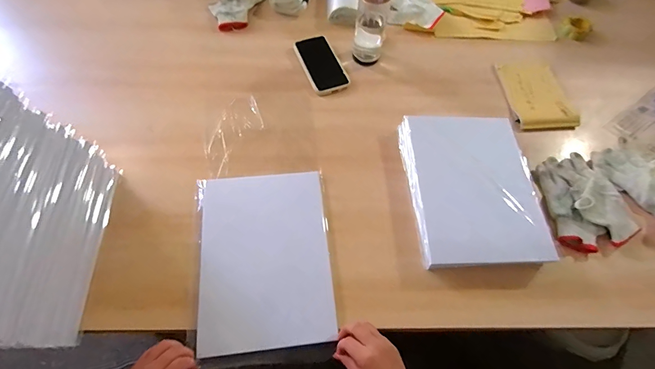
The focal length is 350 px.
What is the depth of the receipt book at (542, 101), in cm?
79.6
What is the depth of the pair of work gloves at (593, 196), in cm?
65.7
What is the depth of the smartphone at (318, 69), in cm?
79.9
